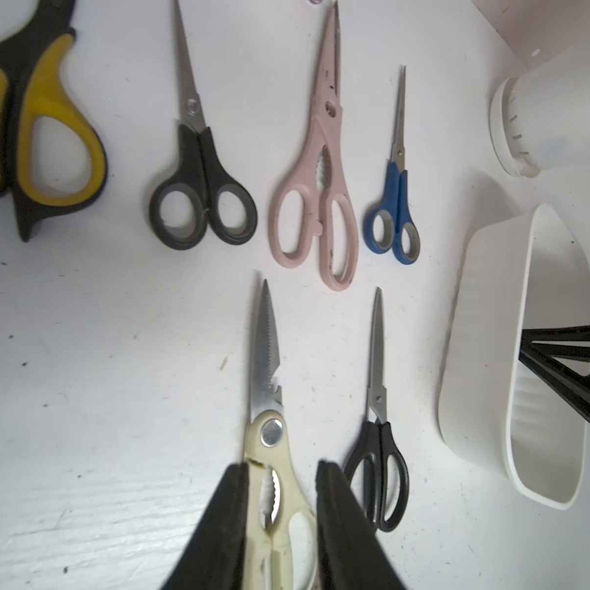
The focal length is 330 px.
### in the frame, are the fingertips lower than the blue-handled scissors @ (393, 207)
yes

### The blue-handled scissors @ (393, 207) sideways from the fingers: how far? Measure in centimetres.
9.1 centimetres to the right

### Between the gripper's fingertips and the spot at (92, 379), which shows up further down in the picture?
the gripper's fingertips

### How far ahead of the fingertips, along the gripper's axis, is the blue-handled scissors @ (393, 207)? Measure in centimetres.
21.2 centimetres

